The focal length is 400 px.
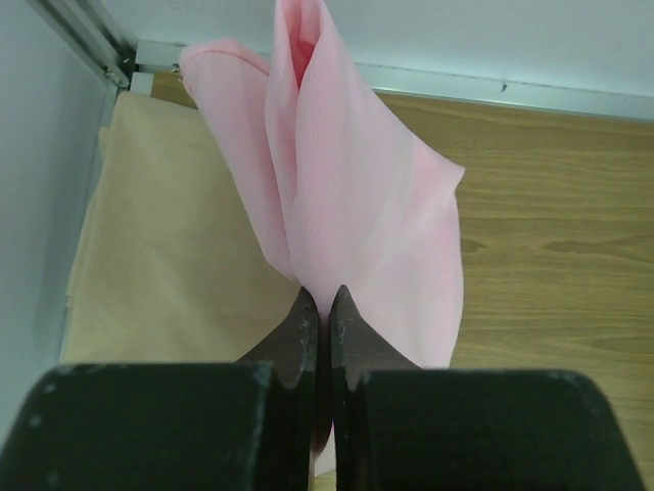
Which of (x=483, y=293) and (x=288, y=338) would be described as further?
(x=483, y=293)

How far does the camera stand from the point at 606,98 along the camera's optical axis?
0.354 meters

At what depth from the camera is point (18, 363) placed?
0.960 feet

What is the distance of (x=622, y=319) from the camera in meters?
0.319

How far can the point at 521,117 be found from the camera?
334mm

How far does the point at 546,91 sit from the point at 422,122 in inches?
4.95

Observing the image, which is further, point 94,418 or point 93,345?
point 93,345

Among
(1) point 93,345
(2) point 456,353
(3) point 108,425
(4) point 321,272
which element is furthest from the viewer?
(2) point 456,353

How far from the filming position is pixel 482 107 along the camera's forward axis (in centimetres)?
33.4

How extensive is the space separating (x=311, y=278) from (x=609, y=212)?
0.313m

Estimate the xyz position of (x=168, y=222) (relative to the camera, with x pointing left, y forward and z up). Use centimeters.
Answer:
(11.5, 28.3, 1.9)

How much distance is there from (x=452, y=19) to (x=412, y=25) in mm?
29

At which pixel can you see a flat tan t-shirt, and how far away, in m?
(174, 235), 0.281 m

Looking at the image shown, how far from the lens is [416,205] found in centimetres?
20.3

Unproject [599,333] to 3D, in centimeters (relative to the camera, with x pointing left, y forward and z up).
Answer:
(-21.5, 31.6, -6.8)

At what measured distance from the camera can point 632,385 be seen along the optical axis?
1.028 ft

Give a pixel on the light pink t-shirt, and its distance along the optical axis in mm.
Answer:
(347, 184), 147 mm

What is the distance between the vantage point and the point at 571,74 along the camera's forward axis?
0.340 metres

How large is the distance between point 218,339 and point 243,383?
0.250 meters
